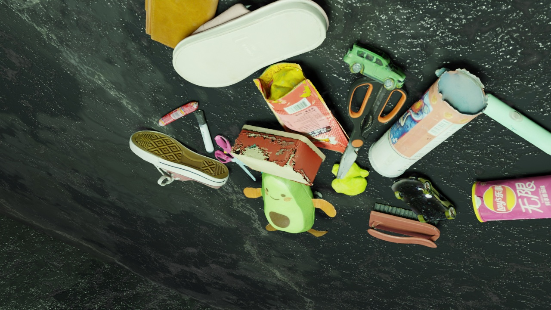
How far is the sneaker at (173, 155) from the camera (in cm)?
93.1
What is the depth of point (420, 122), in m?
0.55
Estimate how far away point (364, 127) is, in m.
0.65
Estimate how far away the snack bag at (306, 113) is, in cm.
67.7
